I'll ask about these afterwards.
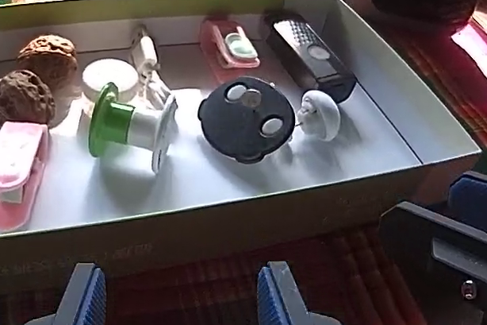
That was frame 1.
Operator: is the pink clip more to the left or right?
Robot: left
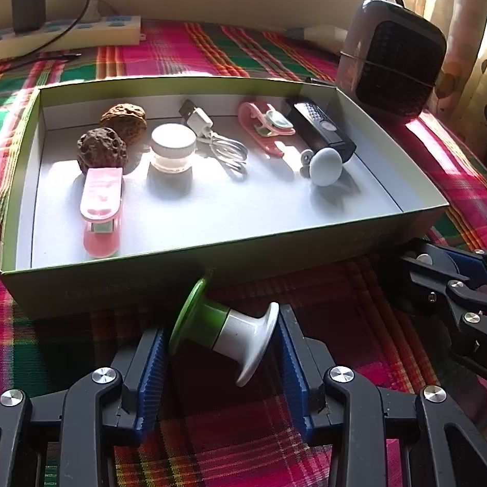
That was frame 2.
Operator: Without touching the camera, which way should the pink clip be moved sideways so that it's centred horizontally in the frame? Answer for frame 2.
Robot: right
